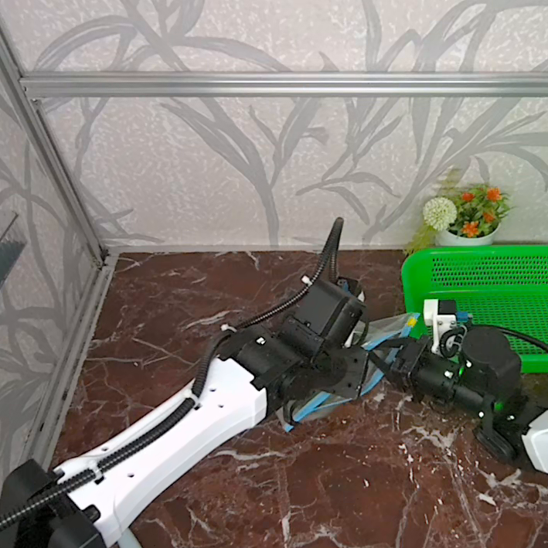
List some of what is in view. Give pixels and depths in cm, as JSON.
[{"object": "small flower pot", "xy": [473, 216], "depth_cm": 109.2}]
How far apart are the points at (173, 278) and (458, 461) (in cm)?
67.6
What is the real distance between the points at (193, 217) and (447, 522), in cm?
78.2
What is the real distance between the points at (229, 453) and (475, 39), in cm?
78.9
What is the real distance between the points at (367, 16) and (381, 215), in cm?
41.1
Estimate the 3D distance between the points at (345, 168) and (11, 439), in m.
0.771
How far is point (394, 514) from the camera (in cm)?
87.7
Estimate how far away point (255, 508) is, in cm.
87.9
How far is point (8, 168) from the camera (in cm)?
96.5
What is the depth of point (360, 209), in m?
1.200
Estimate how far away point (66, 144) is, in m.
1.062
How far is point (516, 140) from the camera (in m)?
1.072
